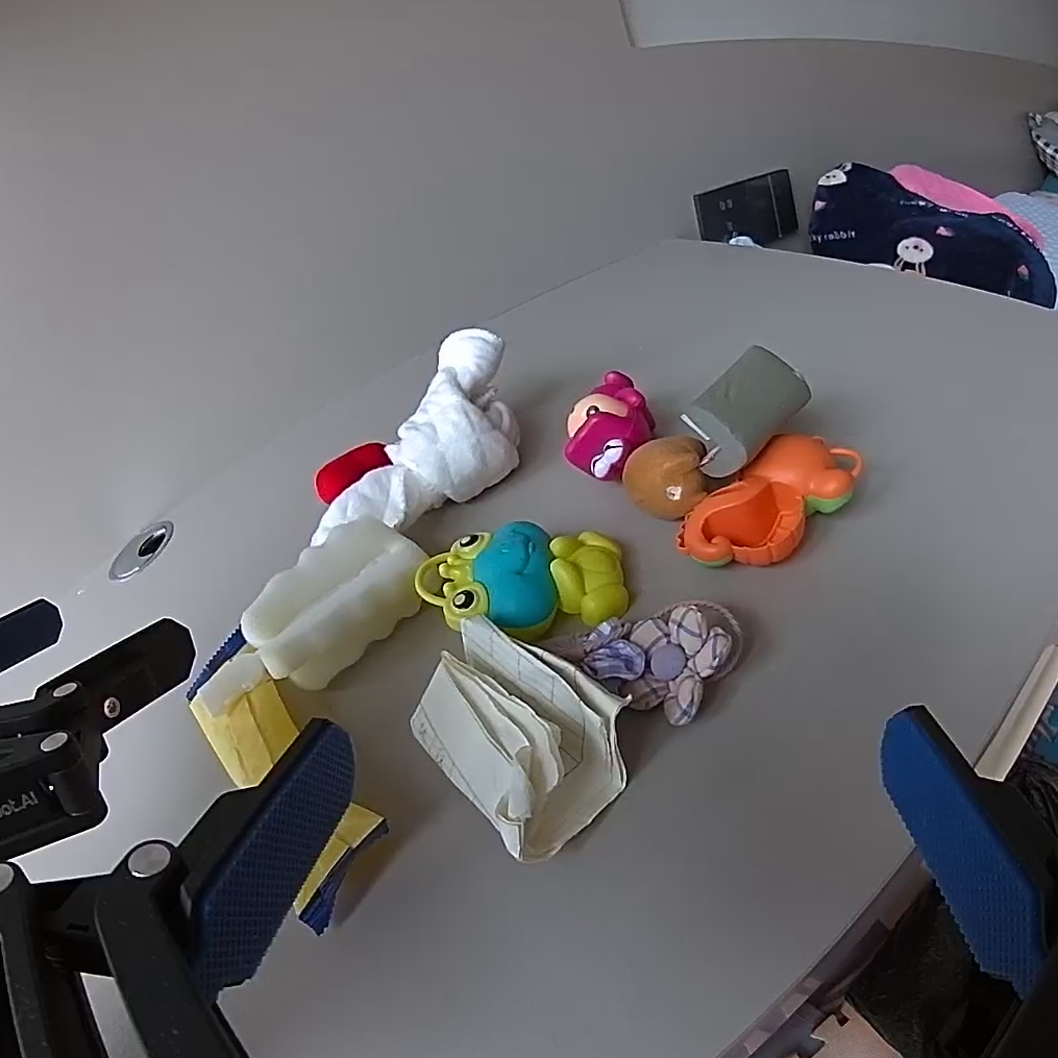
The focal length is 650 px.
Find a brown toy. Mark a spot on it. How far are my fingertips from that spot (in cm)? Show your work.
Where the fingertips would meet: at (618, 719), depth ≈ 12.9 cm
Brown toy: at (661, 473), depth ≈ 26.0 cm
Forward = object depth - fingertip depth = 26.0 - 12.9 = 13.1 cm
Right of the fingertips ≈ 1.8 cm
Down from the fingertips ≈ -6.4 cm
Straight-line distance = √(forward² + right² + down²) = √(13.1² + 1.8² + (-6.4)²) = 14.7 cm
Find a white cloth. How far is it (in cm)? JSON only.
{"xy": [458, 445], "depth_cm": 29.9}
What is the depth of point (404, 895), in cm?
17.1
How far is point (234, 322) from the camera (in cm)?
39.8
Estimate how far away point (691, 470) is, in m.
0.260
